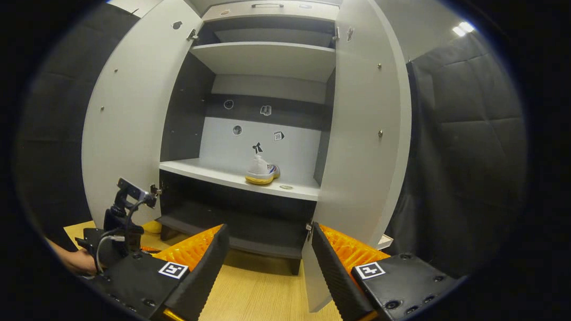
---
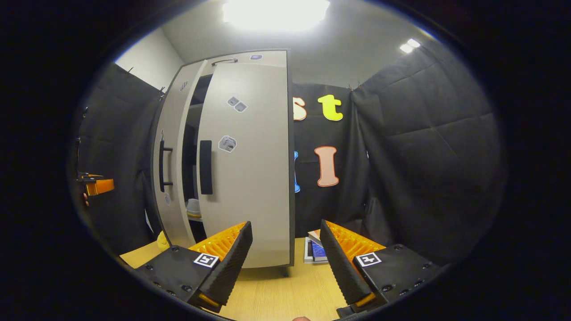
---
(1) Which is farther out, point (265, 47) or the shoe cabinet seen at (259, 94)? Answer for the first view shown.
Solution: The shoe cabinet seen at (259, 94), it's more distant.
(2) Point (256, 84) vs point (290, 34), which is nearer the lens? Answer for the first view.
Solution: Point (290, 34) is closest.
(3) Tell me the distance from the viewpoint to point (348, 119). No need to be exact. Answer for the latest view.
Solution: I'd say 101cm.
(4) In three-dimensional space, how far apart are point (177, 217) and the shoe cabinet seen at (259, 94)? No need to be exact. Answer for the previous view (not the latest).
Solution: ~59cm
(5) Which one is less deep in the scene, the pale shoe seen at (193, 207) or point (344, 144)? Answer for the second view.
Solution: the pale shoe seen at (193, 207)
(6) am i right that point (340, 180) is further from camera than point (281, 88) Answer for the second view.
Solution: yes
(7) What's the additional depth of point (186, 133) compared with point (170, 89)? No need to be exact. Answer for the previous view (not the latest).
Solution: Looks like 16cm.
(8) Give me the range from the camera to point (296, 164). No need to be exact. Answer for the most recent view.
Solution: I'd say 97cm.
